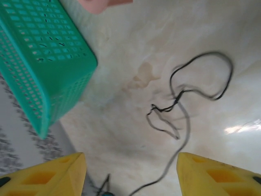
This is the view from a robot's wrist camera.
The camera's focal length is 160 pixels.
### For alignment with the squiggle at column 179, row 98, is a rightward move of the end effector required? Reply YES or NO.
YES

### In gripper-forward terms, how far away is the squiggle at column 179, row 98 from the tips? No need to be exact.
93 mm

